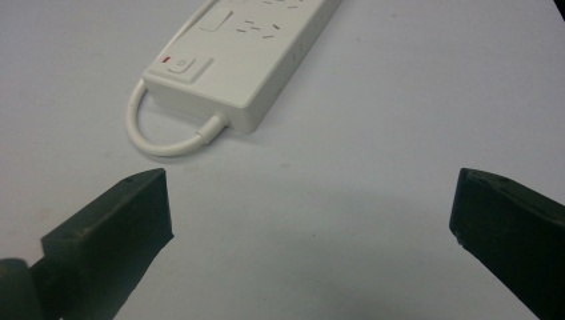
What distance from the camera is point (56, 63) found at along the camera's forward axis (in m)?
0.257

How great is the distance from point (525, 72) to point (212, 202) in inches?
9.38

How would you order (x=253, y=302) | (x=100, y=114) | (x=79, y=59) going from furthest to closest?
1. (x=79, y=59)
2. (x=100, y=114)
3. (x=253, y=302)

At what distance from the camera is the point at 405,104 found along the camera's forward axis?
0.200m

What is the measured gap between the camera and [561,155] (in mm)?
168

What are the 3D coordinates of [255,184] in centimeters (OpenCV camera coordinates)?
(-1.6, 1.5, 17.1)

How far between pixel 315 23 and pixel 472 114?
0.135m

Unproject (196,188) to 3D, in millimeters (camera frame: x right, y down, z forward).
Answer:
(-51, 17, 172)

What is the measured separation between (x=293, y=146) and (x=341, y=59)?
0.094 meters

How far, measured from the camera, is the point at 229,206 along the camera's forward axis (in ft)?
0.539

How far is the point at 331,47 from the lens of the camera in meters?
0.242

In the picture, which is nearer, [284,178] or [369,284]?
[369,284]

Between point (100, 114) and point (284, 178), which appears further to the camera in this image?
point (100, 114)

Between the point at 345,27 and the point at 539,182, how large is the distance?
184 mm

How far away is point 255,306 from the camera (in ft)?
0.439

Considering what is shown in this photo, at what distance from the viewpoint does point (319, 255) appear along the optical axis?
0.145 meters

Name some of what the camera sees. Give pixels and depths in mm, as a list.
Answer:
- switch [179, 64]: 198 mm
- power strip [244, 56]: 202 mm

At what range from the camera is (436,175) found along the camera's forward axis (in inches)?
6.55
